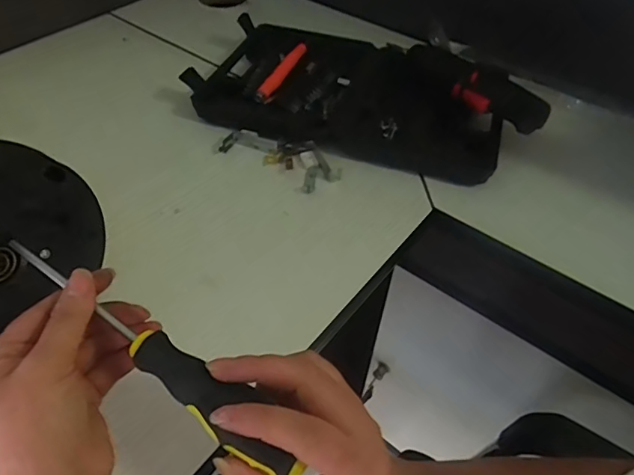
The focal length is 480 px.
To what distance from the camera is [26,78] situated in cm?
58.9

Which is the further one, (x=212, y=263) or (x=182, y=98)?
(x=182, y=98)

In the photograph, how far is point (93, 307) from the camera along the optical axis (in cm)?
26.5

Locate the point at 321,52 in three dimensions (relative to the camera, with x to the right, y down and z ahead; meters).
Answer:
(0.006, -0.246, 0.636)

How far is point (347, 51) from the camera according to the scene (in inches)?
24.95

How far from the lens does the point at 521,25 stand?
0.646 m

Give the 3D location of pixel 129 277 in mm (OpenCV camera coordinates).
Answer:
(-158, 34, 404)

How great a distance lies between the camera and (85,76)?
0.612 meters

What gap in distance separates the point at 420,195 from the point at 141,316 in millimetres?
313

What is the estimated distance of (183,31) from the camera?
73.1cm

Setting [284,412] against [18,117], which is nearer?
[284,412]

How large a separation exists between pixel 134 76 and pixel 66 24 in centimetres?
20.4

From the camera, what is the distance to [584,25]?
1.772ft

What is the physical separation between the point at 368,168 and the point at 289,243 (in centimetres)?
13.3

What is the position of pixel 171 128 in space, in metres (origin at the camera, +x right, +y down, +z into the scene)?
(-0.168, -0.126, 0.549)

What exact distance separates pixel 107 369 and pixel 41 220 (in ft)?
0.376

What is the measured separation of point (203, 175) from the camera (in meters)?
0.495

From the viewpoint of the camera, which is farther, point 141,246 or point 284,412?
point 141,246

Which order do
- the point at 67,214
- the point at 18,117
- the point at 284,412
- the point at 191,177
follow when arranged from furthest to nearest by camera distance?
the point at 18,117 → the point at 191,177 → the point at 67,214 → the point at 284,412

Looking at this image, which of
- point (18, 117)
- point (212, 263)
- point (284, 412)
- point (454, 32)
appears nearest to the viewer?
point (284, 412)

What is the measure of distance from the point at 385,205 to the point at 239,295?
17.7cm

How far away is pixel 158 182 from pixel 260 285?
15.9 centimetres

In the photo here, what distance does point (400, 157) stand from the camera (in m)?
0.533
